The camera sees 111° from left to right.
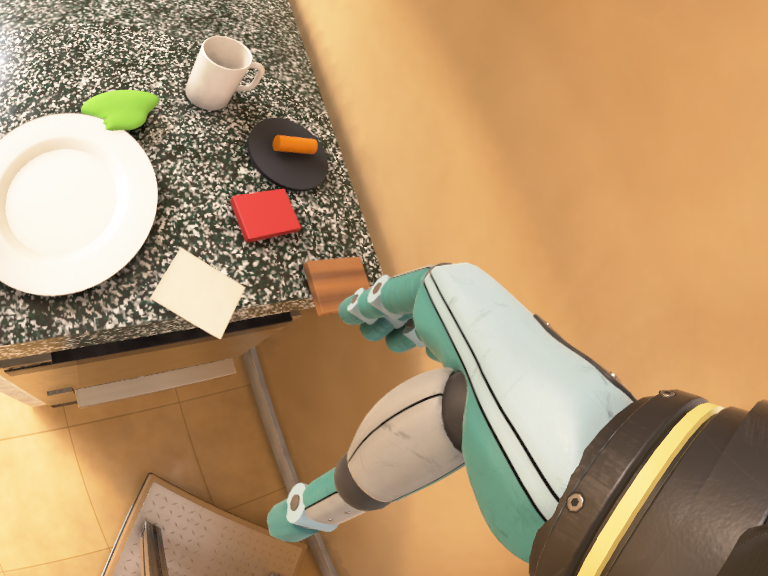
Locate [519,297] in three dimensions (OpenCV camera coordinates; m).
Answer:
(0.211, 0.015, 0.591)

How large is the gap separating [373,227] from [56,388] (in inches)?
29.52

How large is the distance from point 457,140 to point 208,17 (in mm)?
563

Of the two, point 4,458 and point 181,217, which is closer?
point 181,217

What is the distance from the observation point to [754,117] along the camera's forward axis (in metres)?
0.298

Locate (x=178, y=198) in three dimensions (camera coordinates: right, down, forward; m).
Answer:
(-0.276, -0.120, 0.473)

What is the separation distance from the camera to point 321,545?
46.67 inches

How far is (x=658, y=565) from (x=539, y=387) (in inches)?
1.78

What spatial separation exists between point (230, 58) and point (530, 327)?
64.6 cm

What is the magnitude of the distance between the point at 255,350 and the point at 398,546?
80.2cm

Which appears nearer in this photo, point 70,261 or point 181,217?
point 70,261

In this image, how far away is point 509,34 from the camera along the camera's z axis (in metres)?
0.528

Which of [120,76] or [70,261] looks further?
[120,76]

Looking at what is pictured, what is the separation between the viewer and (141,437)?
1042mm

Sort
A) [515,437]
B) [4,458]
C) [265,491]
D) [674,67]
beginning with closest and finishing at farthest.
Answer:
1. [515,437]
2. [674,67]
3. [4,458]
4. [265,491]

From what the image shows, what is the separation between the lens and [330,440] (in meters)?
1.044

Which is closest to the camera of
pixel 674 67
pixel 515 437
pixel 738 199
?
pixel 515 437

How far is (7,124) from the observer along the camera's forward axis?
324 millimetres

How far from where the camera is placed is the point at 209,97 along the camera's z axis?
0.520 metres

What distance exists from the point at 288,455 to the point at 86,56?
1266 mm

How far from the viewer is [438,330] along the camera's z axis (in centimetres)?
11.7

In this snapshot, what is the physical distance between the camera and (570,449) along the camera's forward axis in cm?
6.5

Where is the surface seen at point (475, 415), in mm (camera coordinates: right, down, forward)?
(20, 29, 84)
